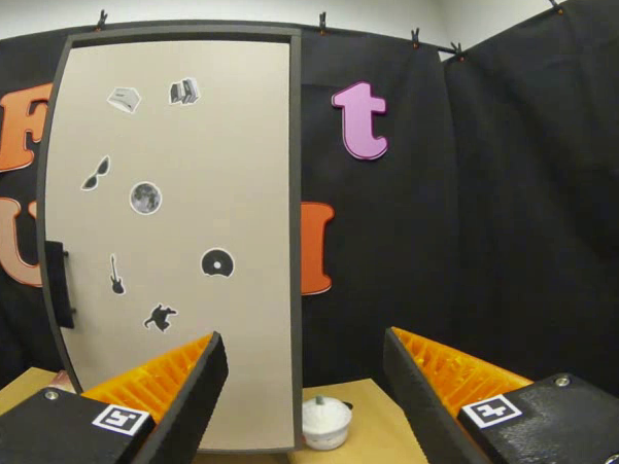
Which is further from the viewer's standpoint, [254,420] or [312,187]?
[312,187]

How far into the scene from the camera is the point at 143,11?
3.083 ft

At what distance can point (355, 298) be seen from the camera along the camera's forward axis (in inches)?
44.46

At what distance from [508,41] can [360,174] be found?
883mm

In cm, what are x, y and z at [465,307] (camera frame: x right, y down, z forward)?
(61.2, 35.8, 117.6)

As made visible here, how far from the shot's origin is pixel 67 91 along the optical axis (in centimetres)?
36.9

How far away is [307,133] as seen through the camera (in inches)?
41.29

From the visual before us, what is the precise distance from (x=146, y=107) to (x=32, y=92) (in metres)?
0.846

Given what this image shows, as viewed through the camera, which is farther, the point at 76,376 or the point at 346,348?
the point at 346,348

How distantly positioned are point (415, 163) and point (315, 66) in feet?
1.841

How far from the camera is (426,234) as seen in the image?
1199 millimetres

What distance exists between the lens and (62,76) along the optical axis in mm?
362

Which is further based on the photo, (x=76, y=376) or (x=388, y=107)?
(x=388, y=107)

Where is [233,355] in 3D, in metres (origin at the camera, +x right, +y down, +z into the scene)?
(-0.116, 0.225, 0.478)

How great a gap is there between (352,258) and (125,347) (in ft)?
2.677

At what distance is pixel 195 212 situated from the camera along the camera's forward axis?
0.444 metres

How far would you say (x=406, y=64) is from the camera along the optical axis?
3.892 ft

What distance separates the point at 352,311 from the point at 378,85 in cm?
96.3

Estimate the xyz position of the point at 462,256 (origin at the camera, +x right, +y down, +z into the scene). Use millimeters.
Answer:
(612, 130, 1217)

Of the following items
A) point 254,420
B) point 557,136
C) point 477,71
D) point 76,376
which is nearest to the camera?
point 76,376

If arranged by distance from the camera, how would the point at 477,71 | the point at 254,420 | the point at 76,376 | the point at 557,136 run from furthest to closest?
the point at 477,71 → the point at 557,136 → the point at 254,420 → the point at 76,376

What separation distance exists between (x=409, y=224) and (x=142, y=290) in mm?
970

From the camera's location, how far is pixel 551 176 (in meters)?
0.819
